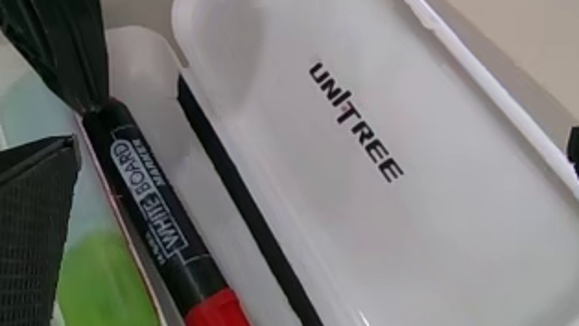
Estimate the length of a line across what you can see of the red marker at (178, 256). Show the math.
Actual size: about 1.6 cm
Edges: (157, 268), (203, 243)
Size in the image = sqrt((203 - 157)^2 + (268 - 243)^2) = 52 px
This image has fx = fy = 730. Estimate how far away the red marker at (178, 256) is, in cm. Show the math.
Distance from the camera = focal length * actual size / size in the image = 730 * 1.6 / 52 = 22.5 cm
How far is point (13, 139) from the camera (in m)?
0.262
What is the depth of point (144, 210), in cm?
23.7
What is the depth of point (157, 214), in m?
0.236
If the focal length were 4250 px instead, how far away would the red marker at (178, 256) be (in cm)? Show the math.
Distance from the camera = focal length * actual size / size in the image = 4250 * 1.6 / 52 = 130.8 cm
